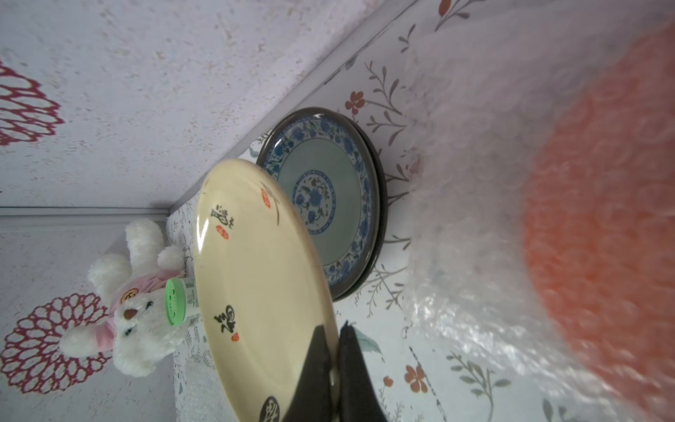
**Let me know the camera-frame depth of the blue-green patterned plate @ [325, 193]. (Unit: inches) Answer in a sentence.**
I'd estimate 8 in.

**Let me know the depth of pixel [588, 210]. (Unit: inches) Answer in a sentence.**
I'd estimate 4 in.

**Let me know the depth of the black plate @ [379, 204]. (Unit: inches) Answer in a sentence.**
I'd estimate 6 in.

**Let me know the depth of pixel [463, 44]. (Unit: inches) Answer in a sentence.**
I'd estimate 6 in.

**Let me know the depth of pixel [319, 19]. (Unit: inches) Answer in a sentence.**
I'd estimate 8 in.

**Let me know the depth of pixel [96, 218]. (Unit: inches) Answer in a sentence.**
I'd estimate 22 in.

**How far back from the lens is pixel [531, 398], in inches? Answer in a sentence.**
That's 5 in.

